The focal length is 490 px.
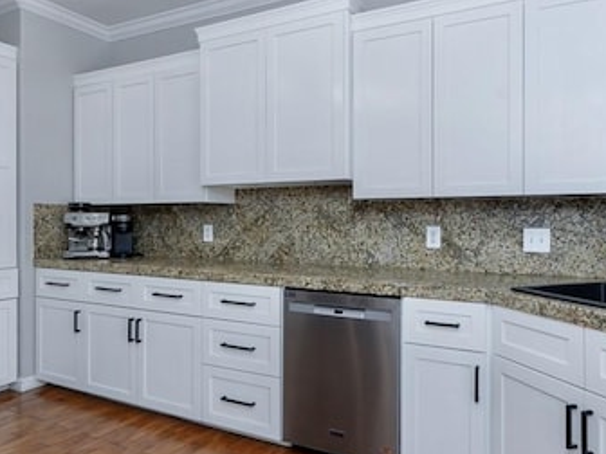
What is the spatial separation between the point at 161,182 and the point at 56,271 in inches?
37.1

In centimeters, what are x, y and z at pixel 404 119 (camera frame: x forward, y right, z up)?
(253, 54, 56)

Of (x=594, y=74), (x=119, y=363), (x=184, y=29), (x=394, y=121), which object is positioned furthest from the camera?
(x=184, y=29)

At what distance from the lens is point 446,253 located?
2730 millimetres

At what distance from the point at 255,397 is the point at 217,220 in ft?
4.70

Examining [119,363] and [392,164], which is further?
[119,363]

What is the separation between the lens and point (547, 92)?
2181mm

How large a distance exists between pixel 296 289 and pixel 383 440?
83 centimetres

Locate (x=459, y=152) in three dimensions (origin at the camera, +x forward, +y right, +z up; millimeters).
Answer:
(2393, 782, 374)

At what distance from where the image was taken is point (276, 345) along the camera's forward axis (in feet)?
8.44

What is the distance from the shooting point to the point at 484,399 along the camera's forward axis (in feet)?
6.64

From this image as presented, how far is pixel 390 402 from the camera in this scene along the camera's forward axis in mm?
2252

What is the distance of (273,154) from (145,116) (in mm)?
1210

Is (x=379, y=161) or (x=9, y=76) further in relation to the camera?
(x=9, y=76)

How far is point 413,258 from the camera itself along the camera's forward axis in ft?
9.30

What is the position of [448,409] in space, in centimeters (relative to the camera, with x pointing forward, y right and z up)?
(211, 64, -80)

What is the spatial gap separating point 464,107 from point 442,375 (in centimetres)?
129

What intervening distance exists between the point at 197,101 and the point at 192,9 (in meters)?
0.89

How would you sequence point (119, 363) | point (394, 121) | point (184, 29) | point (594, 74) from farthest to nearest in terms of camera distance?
point (184, 29) → point (119, 363) → point (394, 121) → point (594, 74)

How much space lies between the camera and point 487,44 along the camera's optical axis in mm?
2307

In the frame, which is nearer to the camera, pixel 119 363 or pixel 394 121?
pixel 394 121

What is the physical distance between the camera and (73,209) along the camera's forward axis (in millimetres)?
3878

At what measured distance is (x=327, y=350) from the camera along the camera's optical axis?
2411mm
